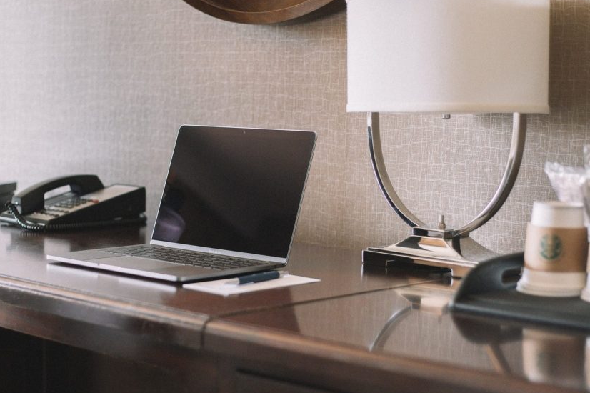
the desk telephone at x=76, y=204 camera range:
101.2 in
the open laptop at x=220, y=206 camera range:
87.5 in
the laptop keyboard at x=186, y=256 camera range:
85.3 in
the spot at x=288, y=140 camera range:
86.0 in
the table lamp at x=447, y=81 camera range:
77.9 in
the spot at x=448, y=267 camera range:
82.4 in
